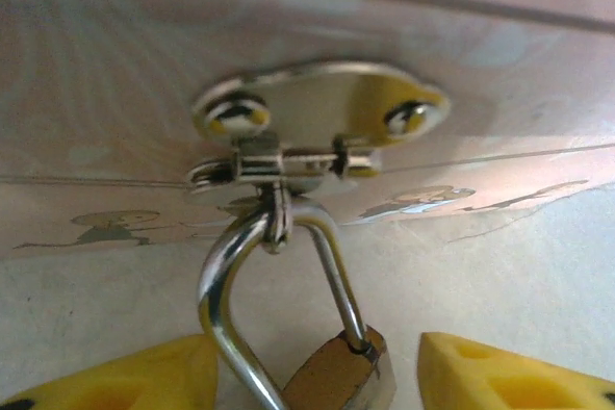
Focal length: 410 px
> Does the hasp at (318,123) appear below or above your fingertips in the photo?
above
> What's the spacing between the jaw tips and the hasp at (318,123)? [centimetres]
roughly 7 cm
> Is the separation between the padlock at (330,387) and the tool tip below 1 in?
yes
